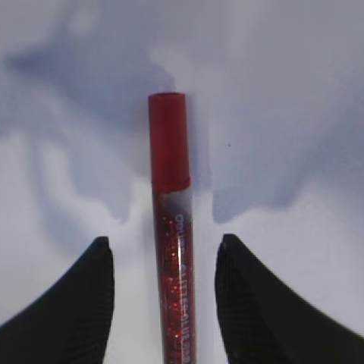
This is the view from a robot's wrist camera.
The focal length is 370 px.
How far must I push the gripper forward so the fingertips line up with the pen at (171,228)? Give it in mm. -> 12
